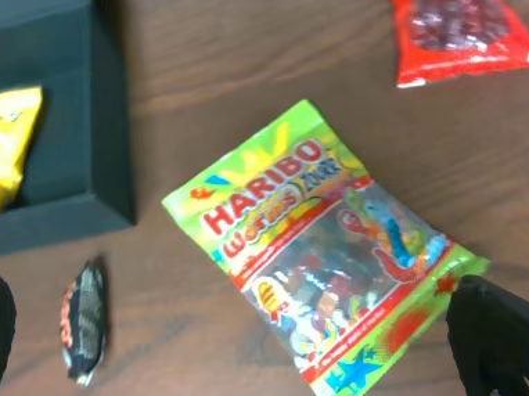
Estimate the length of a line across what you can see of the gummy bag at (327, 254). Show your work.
Real size ~ 18.0 cm
Opposite edges: (227, 154), (411, 338)
Apparent size = sqrt((411 - 227)**2 + (338 - 154)**2) = 260 px
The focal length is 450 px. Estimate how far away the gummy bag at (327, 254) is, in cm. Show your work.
Distance = focal length * real size / apparent size = 450 * 18.0 / 260 = 31.2 cm
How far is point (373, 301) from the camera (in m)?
0.29
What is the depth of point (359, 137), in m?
0.37
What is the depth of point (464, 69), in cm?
36.5
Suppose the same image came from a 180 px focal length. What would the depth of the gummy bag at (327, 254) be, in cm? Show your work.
Distance = focal length * real size / apparent size = 180 * 18.0 / 260 = 12.5 cm
